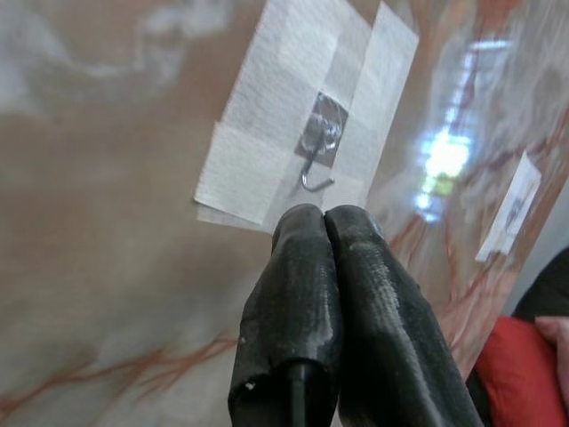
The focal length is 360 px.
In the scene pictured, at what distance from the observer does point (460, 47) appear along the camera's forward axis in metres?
0.193

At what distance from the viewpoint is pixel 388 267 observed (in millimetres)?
66

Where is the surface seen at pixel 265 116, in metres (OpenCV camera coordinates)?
(-0.006, -0.033, 0.126)

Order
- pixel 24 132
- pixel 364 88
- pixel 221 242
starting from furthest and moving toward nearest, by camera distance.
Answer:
pixel 364 88
pixel 221 242
pixel 24 132

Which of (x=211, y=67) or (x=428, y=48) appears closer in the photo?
(x=211, y=67)

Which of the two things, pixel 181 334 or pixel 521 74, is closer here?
pixel 181 334

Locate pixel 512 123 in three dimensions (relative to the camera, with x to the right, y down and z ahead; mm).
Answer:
(179, -68, 279)

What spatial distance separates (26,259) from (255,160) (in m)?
0.074

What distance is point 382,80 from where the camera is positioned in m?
0.160

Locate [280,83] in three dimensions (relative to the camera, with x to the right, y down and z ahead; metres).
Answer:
(-0.001, -0.044, 0.125)

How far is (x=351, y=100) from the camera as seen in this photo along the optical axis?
15.1 centimetres

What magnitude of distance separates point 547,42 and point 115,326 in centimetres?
33.7

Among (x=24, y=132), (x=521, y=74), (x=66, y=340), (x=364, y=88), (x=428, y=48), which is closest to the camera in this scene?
(x=24, y=132)

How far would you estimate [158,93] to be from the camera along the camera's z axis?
10.0 cm

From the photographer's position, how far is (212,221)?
0.126 metres

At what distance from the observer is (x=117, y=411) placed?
127mm

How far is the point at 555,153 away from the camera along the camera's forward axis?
39.1 cm

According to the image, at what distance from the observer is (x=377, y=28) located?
147 millimetres

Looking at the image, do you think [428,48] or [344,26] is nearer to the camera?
[344,26]

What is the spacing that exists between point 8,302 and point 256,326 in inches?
2.89

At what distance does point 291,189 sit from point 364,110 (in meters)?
0.051

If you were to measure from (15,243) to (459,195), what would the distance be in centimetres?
25.8

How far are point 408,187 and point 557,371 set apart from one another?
3.327ft
